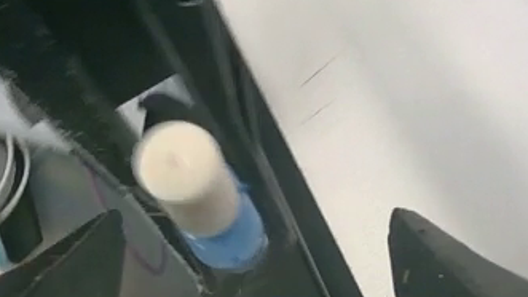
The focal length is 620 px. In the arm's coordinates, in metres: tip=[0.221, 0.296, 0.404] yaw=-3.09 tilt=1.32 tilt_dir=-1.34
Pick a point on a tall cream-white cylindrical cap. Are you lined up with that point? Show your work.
Tall cream-white cylindrical cap: at (181, 166)
Where the gripper would land if lowered straight down: (256, 223)
Offset right in the picture ≈ 0.014 m, ignoring height (the point only appears left of the landing spot because of the viewpoint)
Offset up in the picture ≈ -0.001 m
Picture right, in the arm's axes = (cos(yaw), sin(yaw)) = (cos(-3.09), sin(-3.09)) = (-0.999, -0.052)
Picture up, in the arm's axes = (-sin(yaw), cos(yaw)) = (0.052, -0.999)
Move = offset right × picture right + offset up × picture up = 0.014 × (-0.999, -0.052) + (-0.001) × (0.052, -0.999) = (-0.014, 0.000) m
Goal = tip + move = (0.221, 0.296) + (-0.014, 0.000) = (0.207, 0.296) m
Distance to move = √((-0.014)² + 0.000²) = 0.014 m
Lined up (within 0.02 m)? 0.014 < 0.02, so yes
